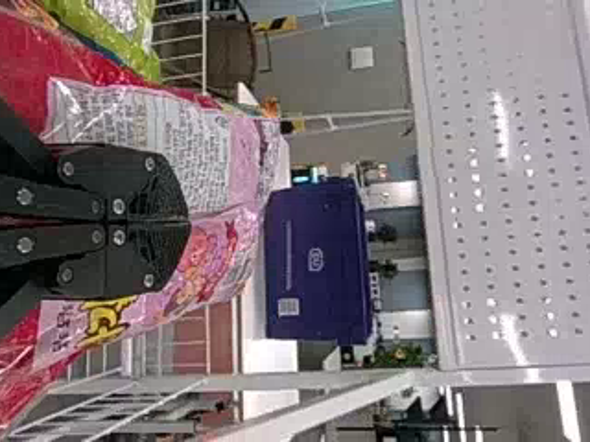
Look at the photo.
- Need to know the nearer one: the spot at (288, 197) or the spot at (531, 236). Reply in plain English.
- The spot at (531, 236) is the nearer one.
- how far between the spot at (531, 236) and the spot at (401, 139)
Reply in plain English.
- Approximately 2.15 m.
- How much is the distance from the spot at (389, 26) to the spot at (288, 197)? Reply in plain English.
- roughly 1.47 m
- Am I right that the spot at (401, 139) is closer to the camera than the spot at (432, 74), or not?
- Nope.
